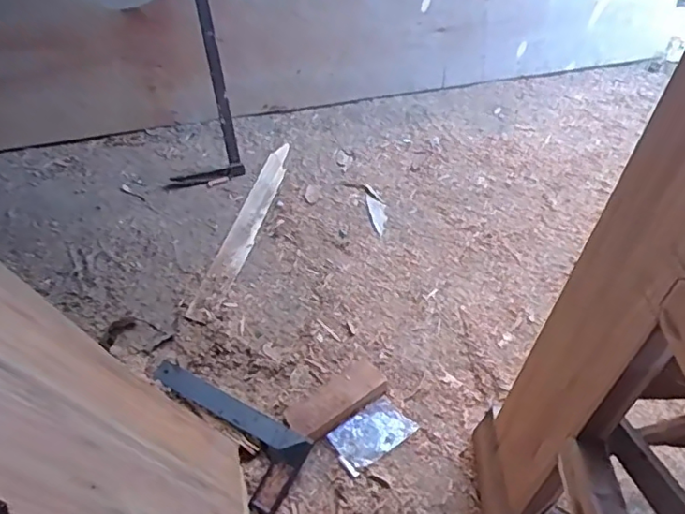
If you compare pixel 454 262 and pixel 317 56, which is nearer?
pixel 454 262

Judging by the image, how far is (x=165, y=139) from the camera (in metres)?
1.46

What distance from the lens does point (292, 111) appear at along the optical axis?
4.961 feet

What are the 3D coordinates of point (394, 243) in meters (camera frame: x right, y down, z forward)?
(0.110, -0.028, 1.213)

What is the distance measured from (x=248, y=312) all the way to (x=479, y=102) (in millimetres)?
897

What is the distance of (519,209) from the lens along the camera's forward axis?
128.7 centimetres

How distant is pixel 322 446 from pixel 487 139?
88.8cm

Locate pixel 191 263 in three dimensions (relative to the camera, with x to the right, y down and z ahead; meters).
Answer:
(-0.310, 0.013, 1.166)

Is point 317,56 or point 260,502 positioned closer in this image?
point 260,502

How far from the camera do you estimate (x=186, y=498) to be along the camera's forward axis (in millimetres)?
682

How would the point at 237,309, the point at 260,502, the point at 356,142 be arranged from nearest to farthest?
the point at 260,502
the point at 237,309
the point at 356,142

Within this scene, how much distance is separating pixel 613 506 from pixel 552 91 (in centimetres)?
134.7

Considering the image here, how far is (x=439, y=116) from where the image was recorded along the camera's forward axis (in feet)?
4.93

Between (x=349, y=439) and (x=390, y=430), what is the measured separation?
7.0 centimetres

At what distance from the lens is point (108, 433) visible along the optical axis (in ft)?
2.03

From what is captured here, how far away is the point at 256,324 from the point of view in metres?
1.08

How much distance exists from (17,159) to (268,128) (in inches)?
27.40

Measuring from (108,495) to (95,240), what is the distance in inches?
31.70

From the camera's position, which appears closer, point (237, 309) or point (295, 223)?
point (237, 309)

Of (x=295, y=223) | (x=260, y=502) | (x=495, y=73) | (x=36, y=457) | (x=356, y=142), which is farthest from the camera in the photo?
(x=495, y=73)

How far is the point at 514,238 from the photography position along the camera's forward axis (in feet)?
4.03

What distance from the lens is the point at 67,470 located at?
1.737 ft

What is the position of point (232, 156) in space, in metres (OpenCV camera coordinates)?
(-0.260, -0.238, 1.347)
